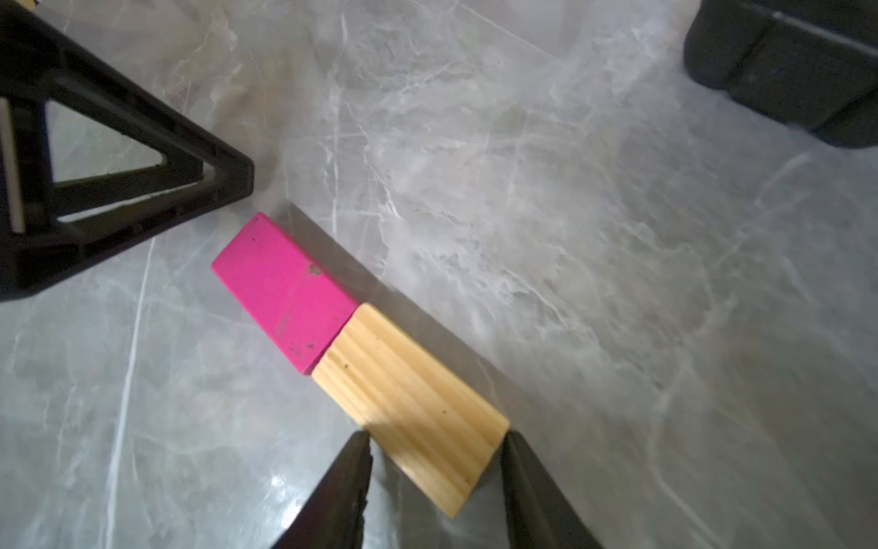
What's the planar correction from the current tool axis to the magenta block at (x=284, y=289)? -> 5.6 centimetres left / 3.3 centimetres up
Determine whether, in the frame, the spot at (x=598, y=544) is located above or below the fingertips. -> below
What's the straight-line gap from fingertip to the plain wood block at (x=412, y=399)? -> 1.8 centimetres
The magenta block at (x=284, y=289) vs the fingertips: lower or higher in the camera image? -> higher
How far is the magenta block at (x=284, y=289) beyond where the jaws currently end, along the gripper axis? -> 3.4 centimetres
